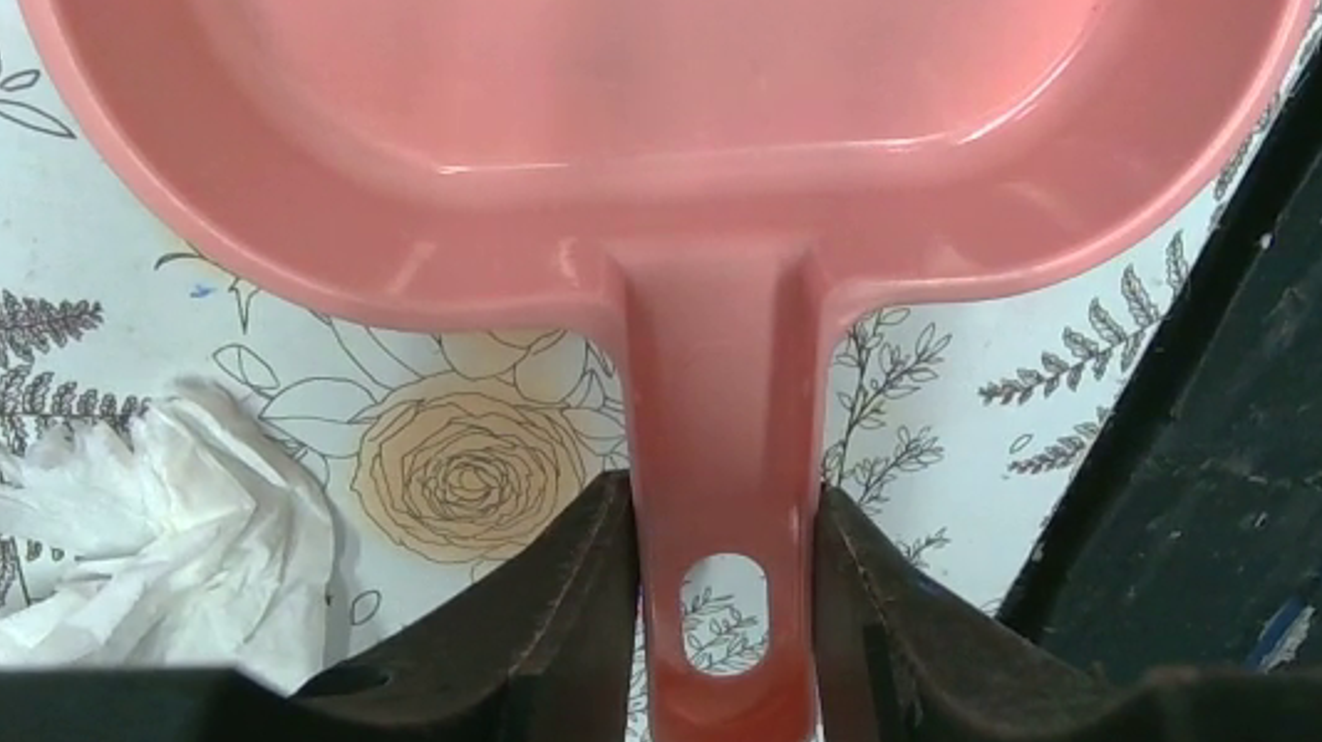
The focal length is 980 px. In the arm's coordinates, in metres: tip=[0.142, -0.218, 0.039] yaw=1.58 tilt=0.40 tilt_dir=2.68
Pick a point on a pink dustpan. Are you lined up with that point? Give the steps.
Pink dustpan: at (673, 73)
Where the gripper would land: (725, 503)
Gap right in the picture ~ -0.004 m
Gap up in the picture ~ 0.061 m
Picture right, in the arm's axes = (cos(yaw), sin(yaw)) = (cos(1.58), sin(1.58)) = (-0.009, 1.000)
Picture up, in the arm's axes = (-sin(yaw), cos(yaw)) = (-1.000, -0.009)
Move = gap right * picture right + gap up * picture up = -0.004 * (-0.009, 1.000) + 0.061 * (-1.000, -0.009) = (-0.061, -0.005) m
Goal = tip + move = (0.142, -0.218) + (-0.061, -0.005) = (0.081, -0.223) m
Distance to move = sqrt((-0.061)**2 + (-0.005)**2) = 0.061 m
Lined up (within 0.02 m)? 0.061 >= 0.02, so no
